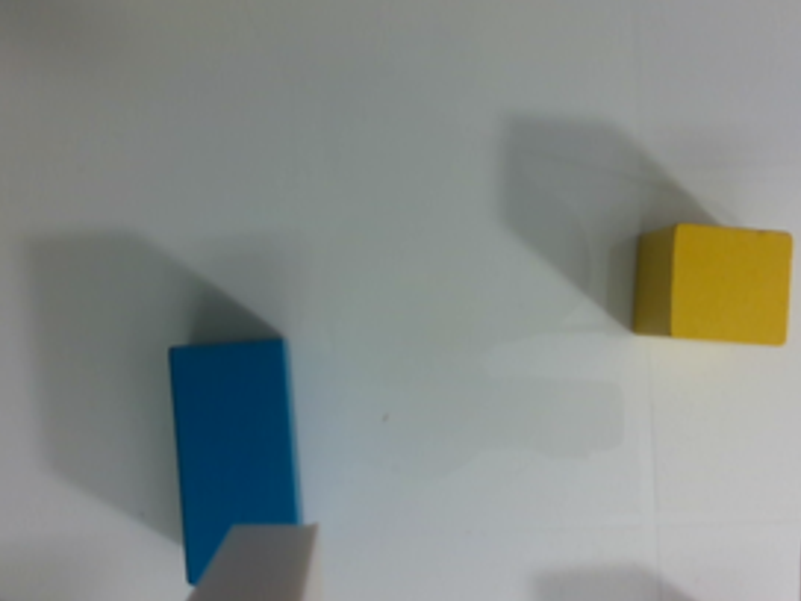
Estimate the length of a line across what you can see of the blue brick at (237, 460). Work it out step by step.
True span: about 2.9 cm
Endpoints: (181, 465), (295, 456)
Apparent span = sqrt((295 - 181)^2 + (465 - 456)^2) = 114 px
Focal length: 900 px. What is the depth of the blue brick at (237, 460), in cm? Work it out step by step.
Depth = focal length * true span / apparent span = 900 * 2.9 / 114 = 22.9 cm
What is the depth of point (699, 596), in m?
0.250
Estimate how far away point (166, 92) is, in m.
0.251
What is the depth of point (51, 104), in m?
0.252
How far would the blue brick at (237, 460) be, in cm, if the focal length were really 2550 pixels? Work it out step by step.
Depth = focal length * true span / apparent span = 2550 * 2.9 / 114 = 64.9 cm
